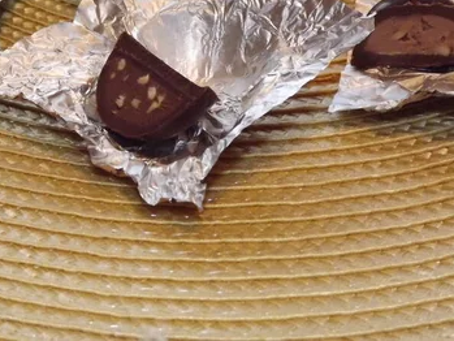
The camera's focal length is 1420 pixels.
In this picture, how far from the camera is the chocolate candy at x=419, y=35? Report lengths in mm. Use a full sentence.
The estimated depth of the chocolate candy at x=419, y=35 from the camera is 344 mm.
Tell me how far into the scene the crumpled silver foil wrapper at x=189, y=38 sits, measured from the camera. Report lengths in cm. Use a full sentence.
Seen from the camera, the crumpled silver foil wrapper at x=189, y=38 lies at a depth of 34.9 cm.
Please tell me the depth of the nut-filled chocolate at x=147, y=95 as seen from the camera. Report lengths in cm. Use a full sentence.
The estimated depth of the nut-filled chocolate at x=147, y=95 from the camera is 32.2 cm.
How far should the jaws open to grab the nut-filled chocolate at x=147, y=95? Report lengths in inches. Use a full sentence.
The real width of the nut-filled chocolate at x=147, y=95 is roughly 1.0 in.
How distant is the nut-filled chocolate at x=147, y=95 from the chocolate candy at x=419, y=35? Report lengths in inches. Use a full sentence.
The chocolate candy at x=419, y=35 and the nut-filled chocolate at x=147, y=95 are 2.8 in apart.
